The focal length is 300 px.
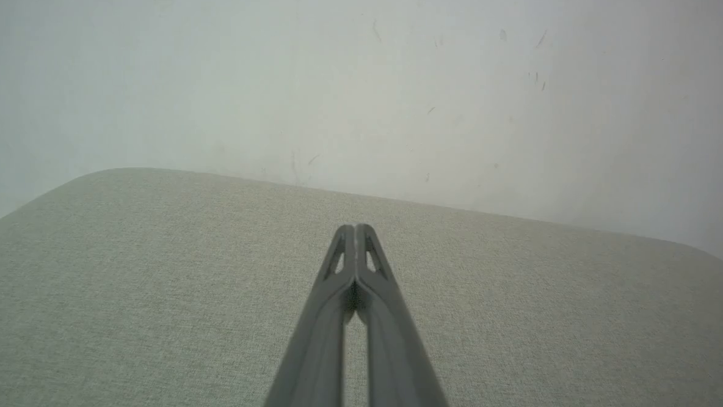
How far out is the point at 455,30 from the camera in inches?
17.56

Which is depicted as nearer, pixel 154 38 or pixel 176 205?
pixel 176 205

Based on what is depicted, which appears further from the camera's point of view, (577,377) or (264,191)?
(264,191)

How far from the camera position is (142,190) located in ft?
1.262

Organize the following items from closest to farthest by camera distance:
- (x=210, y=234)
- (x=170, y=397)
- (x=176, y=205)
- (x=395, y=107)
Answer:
(x=170, y=397)
(x=210, y=234)
(x=176, y=205)
(x=395, y=107)

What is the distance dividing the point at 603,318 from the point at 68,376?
16.59 inches

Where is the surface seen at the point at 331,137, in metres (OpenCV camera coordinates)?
(-0.056, -0.120, 0.544)

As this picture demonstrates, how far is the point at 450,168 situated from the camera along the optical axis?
0.571m

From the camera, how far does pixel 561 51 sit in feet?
1.497

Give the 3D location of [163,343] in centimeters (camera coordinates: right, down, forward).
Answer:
(-13.5, 9.6, 20.6)

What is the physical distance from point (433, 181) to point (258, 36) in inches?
15.55

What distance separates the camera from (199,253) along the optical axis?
0.285 m

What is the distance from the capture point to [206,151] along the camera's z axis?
22.19 inches

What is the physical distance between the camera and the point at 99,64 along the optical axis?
0.482 metres

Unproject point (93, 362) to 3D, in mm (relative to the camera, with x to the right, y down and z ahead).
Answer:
(-173, 103, 191)

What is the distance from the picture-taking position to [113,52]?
47.2 centimetres

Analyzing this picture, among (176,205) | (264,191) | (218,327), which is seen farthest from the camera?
(264,191)

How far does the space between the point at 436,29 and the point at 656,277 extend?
17.51 inches

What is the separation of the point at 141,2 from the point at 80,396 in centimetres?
52.3

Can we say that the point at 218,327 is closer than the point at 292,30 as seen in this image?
Yes

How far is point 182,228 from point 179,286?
0.091 m

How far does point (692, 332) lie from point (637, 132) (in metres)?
0.397

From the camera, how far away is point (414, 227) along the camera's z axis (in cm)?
37.1
